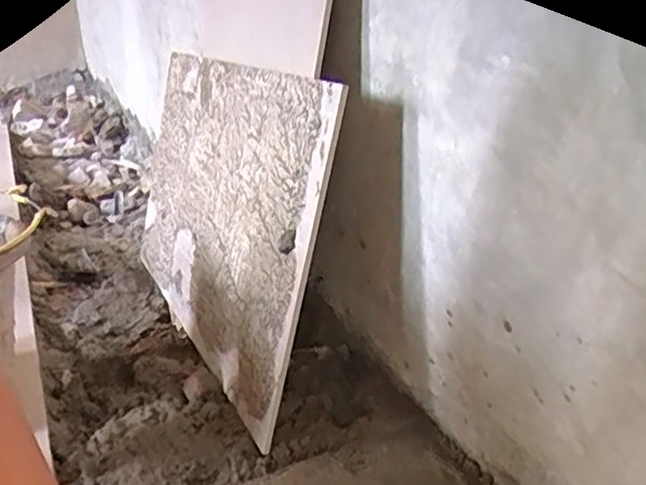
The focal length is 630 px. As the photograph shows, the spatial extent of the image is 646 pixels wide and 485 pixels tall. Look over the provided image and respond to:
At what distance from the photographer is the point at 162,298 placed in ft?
3.26

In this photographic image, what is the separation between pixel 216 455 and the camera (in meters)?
0.65

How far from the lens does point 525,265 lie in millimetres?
476

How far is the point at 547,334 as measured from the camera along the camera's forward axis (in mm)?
466

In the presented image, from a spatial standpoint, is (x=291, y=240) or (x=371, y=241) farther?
(x=371, y=241)

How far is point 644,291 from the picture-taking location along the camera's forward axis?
38.6 cm

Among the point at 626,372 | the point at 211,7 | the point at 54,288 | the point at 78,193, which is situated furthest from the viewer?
the point at 78,193

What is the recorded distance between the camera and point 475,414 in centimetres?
58.5

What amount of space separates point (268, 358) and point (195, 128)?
41.6cm

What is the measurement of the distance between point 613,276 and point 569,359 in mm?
81

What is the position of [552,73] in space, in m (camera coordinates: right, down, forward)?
(0.159, -0.117, 0.437)

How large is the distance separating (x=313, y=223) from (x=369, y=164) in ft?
0.39

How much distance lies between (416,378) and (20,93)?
2.23m

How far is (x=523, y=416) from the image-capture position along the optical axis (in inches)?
20.39

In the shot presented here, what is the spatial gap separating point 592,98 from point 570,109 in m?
0.04

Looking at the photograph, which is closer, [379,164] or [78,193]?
[379,164]

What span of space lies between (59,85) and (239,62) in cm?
194.5

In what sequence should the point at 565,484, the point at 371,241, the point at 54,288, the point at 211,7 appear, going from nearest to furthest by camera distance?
the point at 565,484 < the point at 371,241 < the point at 211,7 < the point at 54,288

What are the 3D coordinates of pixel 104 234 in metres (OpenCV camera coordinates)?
(-0.464, -0.016, 1.340)

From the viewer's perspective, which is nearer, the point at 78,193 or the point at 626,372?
the point at 626,372

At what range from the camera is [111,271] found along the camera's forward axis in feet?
3.77

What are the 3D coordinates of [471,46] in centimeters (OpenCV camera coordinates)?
(11.5, -15.2, 49.0)

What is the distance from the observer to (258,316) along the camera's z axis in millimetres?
670
